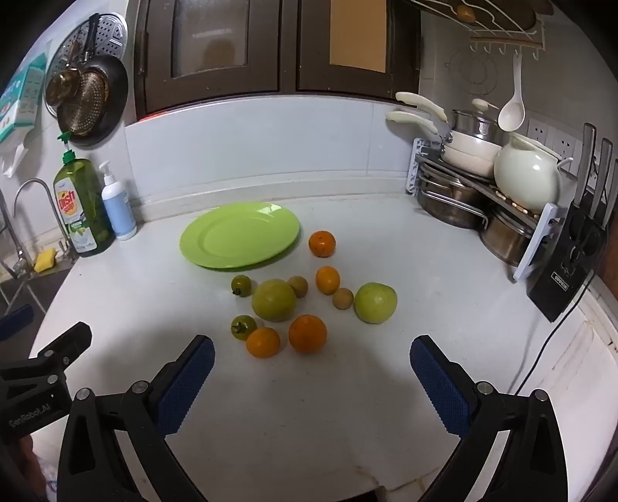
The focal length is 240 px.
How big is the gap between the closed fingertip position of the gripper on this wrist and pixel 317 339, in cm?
10.8

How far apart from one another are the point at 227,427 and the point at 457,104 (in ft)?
2.729

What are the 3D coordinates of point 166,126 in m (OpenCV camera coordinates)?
(-0.318, -0.302, 0.381)

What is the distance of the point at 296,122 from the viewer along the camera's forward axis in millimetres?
462

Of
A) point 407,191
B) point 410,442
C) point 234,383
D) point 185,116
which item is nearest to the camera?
point 410,442

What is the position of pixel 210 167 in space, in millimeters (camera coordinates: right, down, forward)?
(-232, -223, 475)

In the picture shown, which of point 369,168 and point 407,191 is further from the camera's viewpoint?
point 407,191

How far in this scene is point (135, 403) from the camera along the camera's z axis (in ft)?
0.169

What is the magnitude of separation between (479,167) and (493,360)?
0.396 metres

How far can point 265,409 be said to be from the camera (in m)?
0.194

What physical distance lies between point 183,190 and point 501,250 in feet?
2.388

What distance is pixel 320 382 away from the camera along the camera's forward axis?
0.721ft

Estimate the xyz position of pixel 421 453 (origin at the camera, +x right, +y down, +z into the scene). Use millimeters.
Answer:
(102, 175, 153)

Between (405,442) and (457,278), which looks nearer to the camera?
(405,442)

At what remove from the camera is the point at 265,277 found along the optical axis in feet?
1.112

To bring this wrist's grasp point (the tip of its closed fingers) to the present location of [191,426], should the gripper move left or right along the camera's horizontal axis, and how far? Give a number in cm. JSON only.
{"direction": "left", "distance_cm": 11.7}

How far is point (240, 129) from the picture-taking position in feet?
1.444

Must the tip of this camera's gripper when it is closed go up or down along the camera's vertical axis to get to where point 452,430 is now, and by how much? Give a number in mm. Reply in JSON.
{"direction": "down", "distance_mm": 21}

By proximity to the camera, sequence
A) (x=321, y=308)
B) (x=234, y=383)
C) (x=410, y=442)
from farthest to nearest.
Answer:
(x=321, y=308)
(x=234, y=383)
(x=410, y=442)

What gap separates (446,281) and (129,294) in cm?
50.9

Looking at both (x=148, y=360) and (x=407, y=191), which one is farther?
(x=407, y=191)

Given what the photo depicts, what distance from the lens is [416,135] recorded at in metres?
0.537

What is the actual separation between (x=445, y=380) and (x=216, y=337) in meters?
0.250

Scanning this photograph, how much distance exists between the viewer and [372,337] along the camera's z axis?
264 mm

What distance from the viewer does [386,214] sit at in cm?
51.5

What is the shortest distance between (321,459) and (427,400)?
0.122 meters

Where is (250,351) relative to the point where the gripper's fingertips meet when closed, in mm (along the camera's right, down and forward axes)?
(-65, 52, 101)
